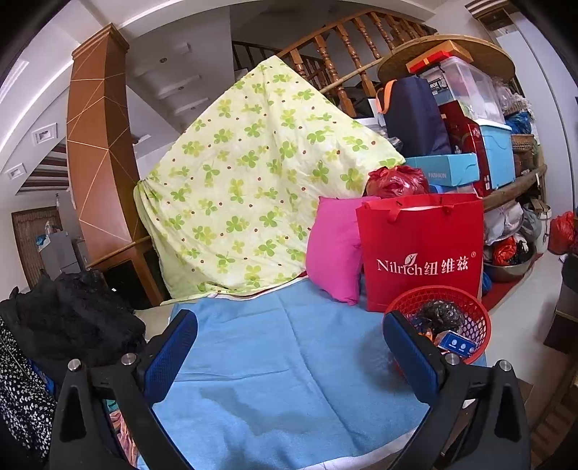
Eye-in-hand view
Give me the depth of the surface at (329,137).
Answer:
35.9in
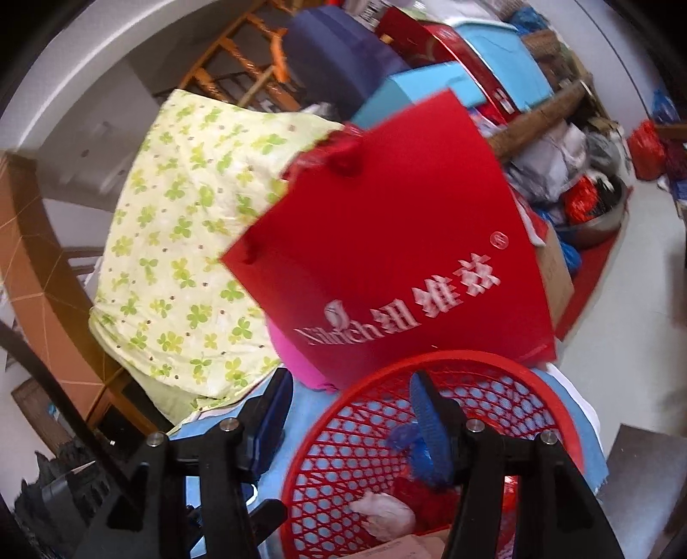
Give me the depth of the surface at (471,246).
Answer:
8.3in
